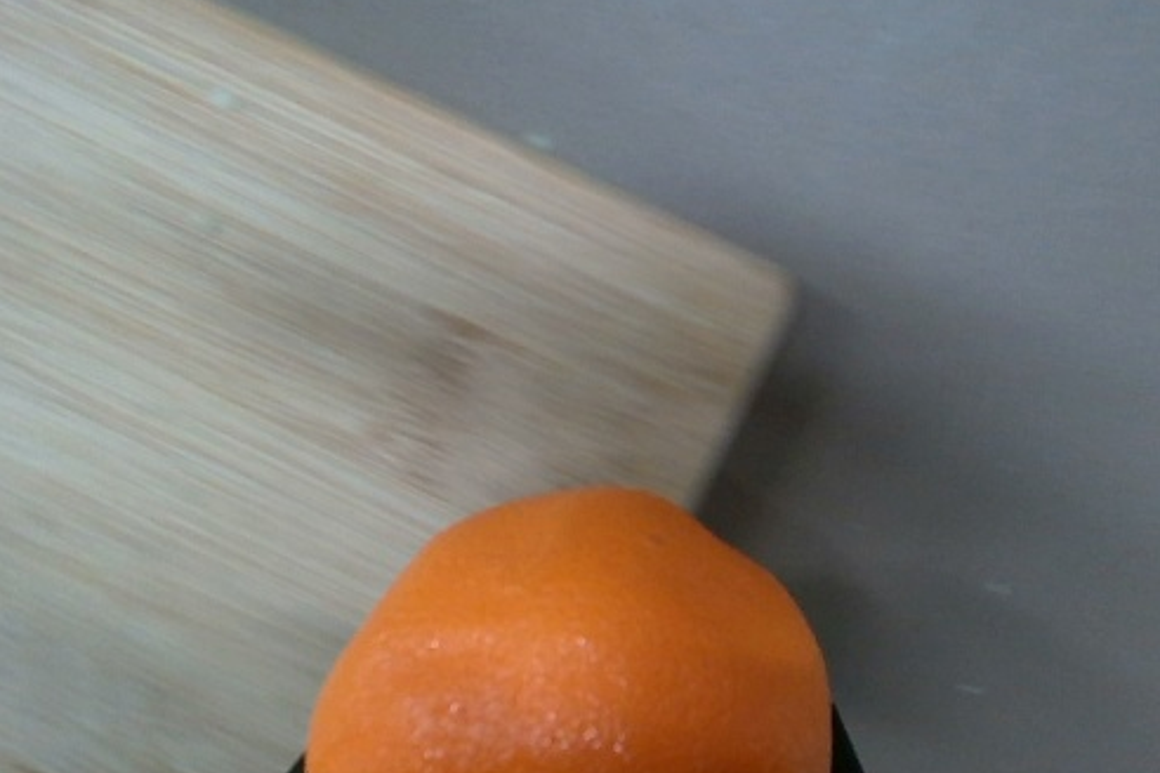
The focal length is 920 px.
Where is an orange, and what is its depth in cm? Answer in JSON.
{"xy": [571, 738], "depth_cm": 11.2}
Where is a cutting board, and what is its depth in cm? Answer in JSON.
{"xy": [236, 319], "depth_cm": 18.6}
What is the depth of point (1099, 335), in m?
0.182
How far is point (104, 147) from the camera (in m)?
0.181
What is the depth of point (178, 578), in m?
0.202
